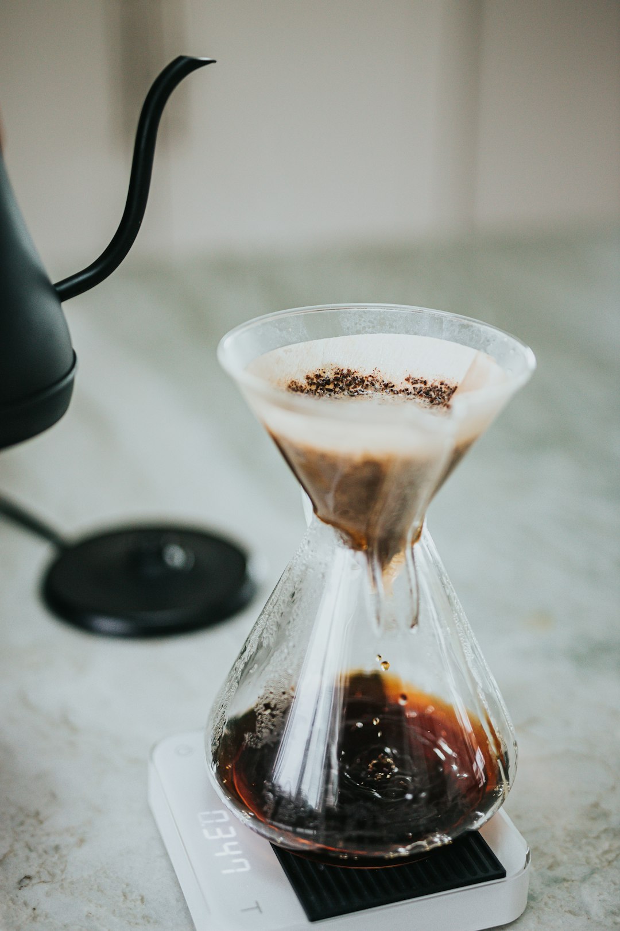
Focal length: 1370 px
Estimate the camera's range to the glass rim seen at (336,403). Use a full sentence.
In this image, the depth of the glass rim seen at (336,403) is roughly 56.9 centimeters.
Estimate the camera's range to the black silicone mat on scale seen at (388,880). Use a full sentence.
In this image, the depth of the black silicone mat on scale seen at (388,880) is roughly 57.2 centimeters.
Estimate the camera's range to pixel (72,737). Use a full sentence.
In this image, the depth of pixel (72,737) is roughly 71.9 centimeters.
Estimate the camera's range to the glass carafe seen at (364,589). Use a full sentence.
In this image, the depth of the glass carafe seen at (364,589) is roughly 58.2 centimeters.
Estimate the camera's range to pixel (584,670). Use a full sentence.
In this image, the depth of pixel (584,670) is roughly 77.9 centimeters.
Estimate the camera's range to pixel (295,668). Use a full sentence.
In this image, the depth of pixel (295,668) is roughly 59.3 centimeters.
